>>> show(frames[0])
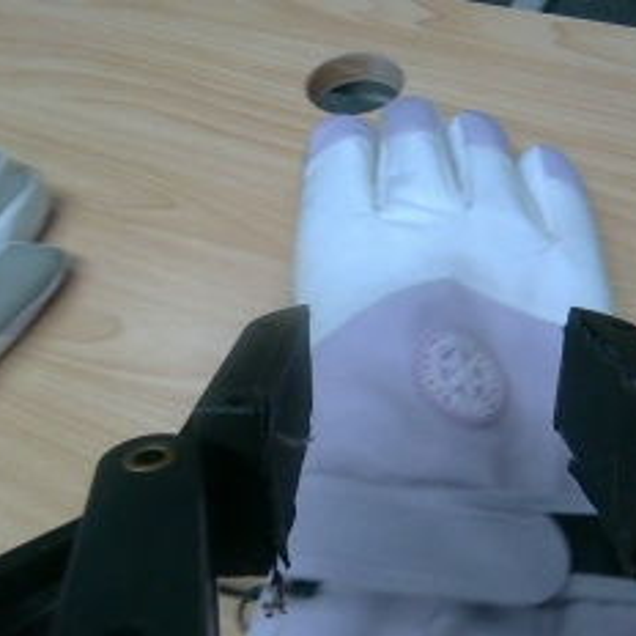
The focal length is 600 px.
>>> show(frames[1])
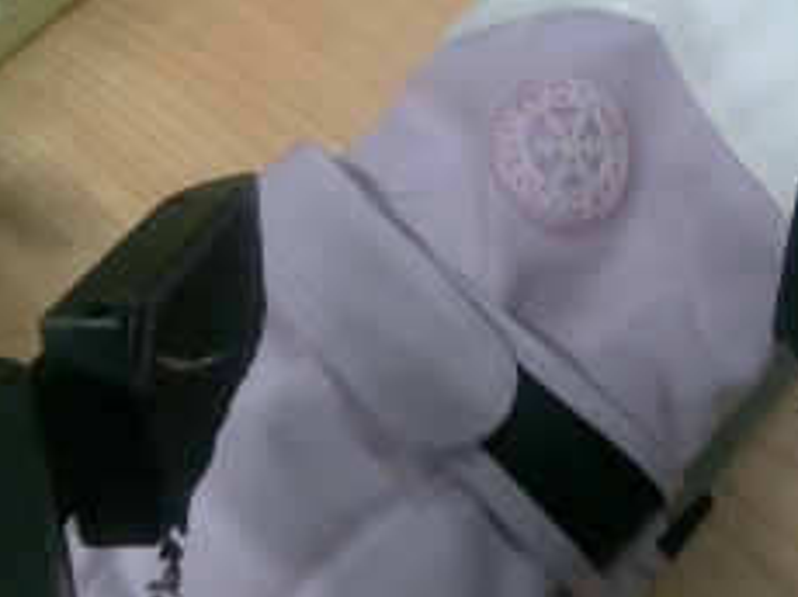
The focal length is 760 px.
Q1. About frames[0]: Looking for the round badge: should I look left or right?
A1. right

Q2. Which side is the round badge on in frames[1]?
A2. right

